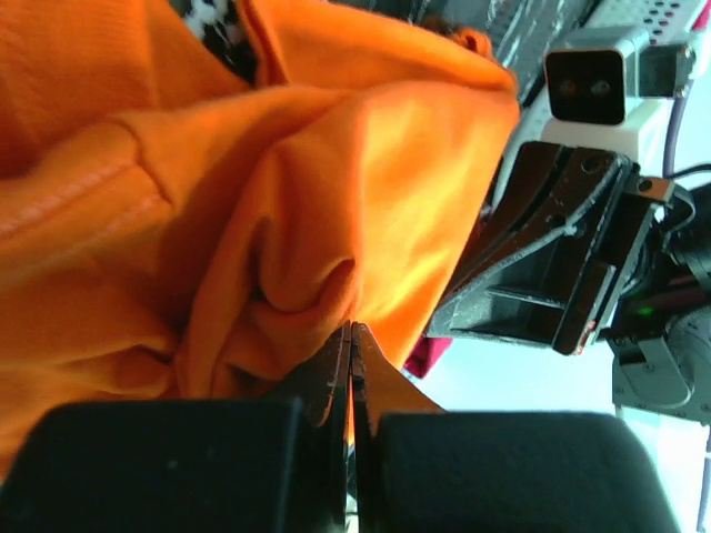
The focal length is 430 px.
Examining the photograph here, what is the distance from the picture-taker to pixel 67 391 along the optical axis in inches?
4.16

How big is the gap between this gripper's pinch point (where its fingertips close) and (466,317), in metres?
0.078

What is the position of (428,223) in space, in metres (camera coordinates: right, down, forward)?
(0.028, -0.018, 0.171)

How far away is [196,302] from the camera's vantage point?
0.117 m

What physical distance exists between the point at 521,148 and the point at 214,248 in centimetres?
18.6

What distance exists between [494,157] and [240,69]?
0.128 meters

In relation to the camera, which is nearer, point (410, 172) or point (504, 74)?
point (410, 172)

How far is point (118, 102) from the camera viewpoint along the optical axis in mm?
81

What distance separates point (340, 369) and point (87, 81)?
0.243 ft

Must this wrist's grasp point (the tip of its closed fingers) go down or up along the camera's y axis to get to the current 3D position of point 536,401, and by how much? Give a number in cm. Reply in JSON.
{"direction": "down", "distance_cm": 23.4}

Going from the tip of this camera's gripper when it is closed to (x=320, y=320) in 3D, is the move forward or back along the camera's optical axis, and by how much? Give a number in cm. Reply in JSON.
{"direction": "back", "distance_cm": 2.9}

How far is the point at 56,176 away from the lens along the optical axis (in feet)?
0.236

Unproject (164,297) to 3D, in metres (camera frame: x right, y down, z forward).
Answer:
(-0.051, 0.007, 0.114)

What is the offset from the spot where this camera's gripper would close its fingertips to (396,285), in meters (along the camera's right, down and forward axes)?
(0.017, -0.013, 0.020)

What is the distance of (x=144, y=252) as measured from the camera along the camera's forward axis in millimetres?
100

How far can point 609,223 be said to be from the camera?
0.217 metres

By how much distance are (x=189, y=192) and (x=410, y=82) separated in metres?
0.079

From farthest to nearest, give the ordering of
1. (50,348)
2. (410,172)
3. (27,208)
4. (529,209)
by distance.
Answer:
(529,209)
(410,172)
(50,348)
(27,208)

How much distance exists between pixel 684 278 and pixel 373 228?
0.247 metres

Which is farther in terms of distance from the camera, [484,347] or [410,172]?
[484,347]

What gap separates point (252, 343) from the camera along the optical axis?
0.125 meters

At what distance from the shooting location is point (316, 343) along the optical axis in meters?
0.121

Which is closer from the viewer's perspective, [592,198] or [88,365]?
[88,365]

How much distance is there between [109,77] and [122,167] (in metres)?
0.016

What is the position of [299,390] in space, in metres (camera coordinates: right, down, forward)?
(-0.011, 0.023, 0.083)

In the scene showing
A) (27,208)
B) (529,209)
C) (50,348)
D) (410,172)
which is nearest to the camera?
(27,208)

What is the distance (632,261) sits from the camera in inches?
8.58
